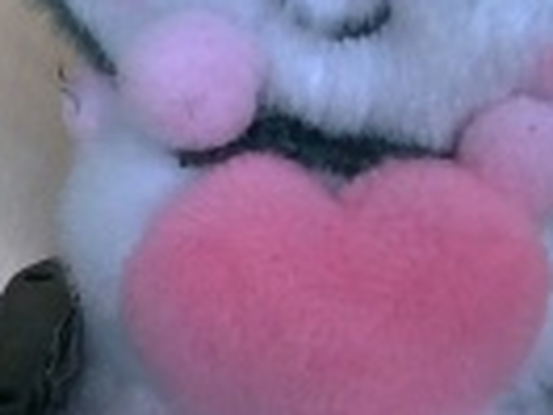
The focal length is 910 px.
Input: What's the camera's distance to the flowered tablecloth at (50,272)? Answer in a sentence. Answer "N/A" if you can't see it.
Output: N/A
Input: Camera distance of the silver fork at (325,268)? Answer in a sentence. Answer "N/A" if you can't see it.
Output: N/A
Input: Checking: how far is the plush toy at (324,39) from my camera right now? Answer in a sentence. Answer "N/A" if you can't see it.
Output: The camera is 0.070 m from the plush toy at (324,39).
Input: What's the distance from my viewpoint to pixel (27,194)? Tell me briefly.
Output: Roughly 0.136 m from the viewpoint.
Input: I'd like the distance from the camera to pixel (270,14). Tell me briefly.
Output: Approximately 0.069 m.
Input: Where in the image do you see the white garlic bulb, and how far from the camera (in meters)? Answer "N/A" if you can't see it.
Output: N/A
